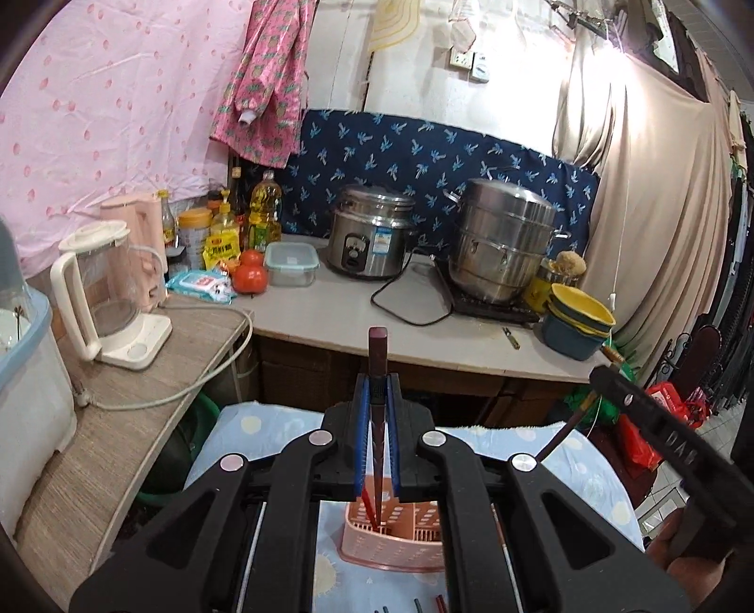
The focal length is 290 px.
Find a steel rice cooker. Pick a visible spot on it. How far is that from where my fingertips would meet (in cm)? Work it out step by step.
Where the fingertips would meet: at (377, 381), depth ≈ 13.1 cm
Steel rice cooker: at (370, 235), depth ≈ 78.4 cm
Forward = object depth - fingertip depth = 78.4 - 13.1 = 65.3 cm
Right of the fingertips ≈ -2.0 cm
Down from the fingertips ≈ -23.0 cm
Total distance = √(forward² + right² + down²) = √(65.3² + (-2.0)² + (-23.0)²) = 69.3 cm
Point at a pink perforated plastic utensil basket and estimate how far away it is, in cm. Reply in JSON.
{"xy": [396, 542], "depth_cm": 17.9}
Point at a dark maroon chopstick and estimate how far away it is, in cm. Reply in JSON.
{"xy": [377, 358], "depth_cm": 11.1}
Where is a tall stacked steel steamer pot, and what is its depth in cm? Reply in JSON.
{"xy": [502, 246], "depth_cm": 68.5}
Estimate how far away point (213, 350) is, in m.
0.446
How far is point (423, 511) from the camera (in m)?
0.261
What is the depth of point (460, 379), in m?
0.748
